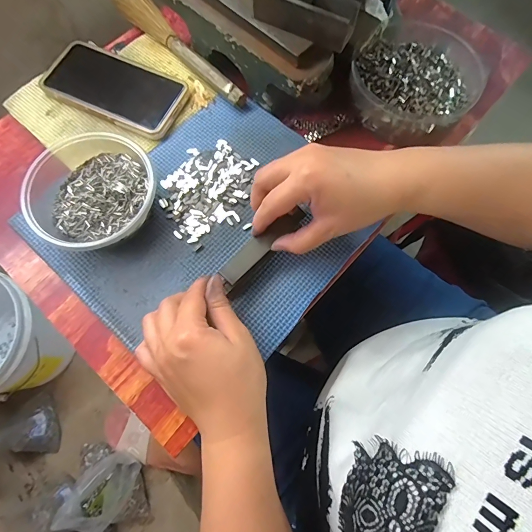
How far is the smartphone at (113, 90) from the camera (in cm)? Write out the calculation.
Edge pixels: (52, 63), (177, 116)
Actual span across the view ≈ 14.9 cm
Span in pixels = √((177 - 52)² + (116 - 63)²) = 136 px
Focal length ≈ 350 px
Depth = focal length × actual span / span in pixels = 350 × 14.9 / 136 = 38.3 cm
